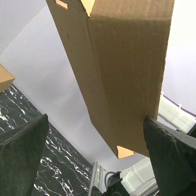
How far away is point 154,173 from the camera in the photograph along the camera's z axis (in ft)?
0.38

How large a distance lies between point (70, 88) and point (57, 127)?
203mm

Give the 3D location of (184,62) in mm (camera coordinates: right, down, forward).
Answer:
(386, -155, 710)

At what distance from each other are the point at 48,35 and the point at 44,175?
638 millimetres

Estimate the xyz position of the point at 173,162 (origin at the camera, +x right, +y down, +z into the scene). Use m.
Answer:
(0.042, 0.036, 0.089)

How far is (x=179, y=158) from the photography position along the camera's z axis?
83 mm

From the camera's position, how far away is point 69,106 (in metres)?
0.81

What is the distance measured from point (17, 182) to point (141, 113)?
10.6 cm

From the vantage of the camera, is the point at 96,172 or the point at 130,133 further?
the point at 96,172

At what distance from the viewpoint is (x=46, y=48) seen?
800 millimetres

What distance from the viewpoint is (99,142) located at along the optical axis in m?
0.83

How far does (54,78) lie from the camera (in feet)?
2.64

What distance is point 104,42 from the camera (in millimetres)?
105

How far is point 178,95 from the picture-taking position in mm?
726

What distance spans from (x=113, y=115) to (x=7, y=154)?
109mm

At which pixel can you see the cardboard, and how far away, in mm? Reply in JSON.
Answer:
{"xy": [128, 61], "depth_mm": 107}

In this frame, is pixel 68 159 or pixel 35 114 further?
pixel 35 114

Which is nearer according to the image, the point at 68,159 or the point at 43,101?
the point at 68,159
